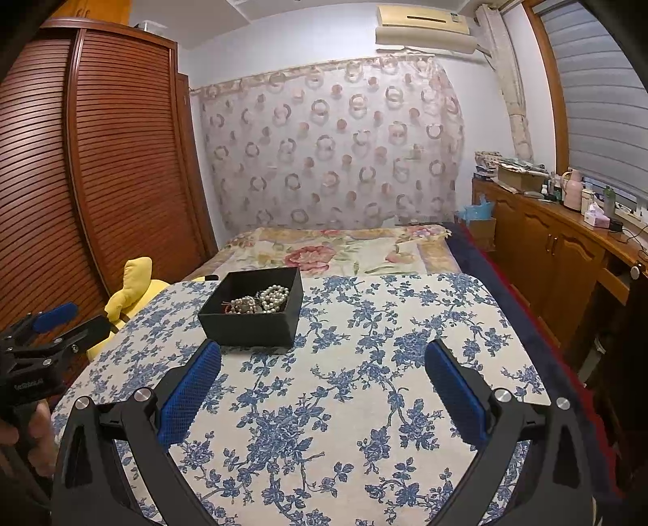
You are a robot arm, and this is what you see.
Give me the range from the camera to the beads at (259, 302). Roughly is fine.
15 in
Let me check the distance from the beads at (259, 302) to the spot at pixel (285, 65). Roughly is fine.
87 in
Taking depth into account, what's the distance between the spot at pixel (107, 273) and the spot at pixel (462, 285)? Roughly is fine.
44 in
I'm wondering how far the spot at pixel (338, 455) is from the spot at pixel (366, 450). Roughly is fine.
1 in
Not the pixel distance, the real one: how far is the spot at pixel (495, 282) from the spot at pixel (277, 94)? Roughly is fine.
83 in
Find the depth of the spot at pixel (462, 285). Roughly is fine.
15 in
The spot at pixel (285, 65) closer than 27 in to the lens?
nope
